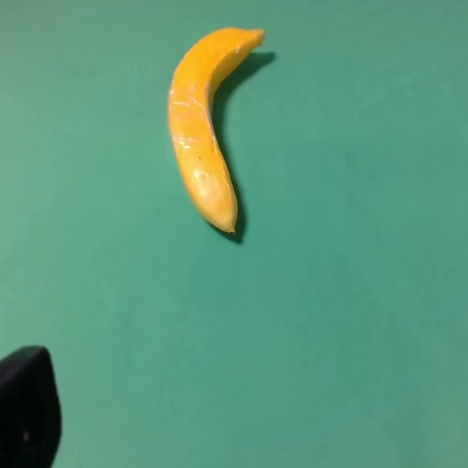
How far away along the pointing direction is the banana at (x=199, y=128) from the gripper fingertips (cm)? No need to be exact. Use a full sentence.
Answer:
Along the gripper's pointing direction, the banana at (x=199, y=128) lies ahead of the fingertips by 30 cm.
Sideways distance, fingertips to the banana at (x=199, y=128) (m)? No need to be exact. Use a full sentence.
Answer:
Centering the tool tip on the banana at (x=199, y=128) calls for a sideways translation of 0.06 m left.
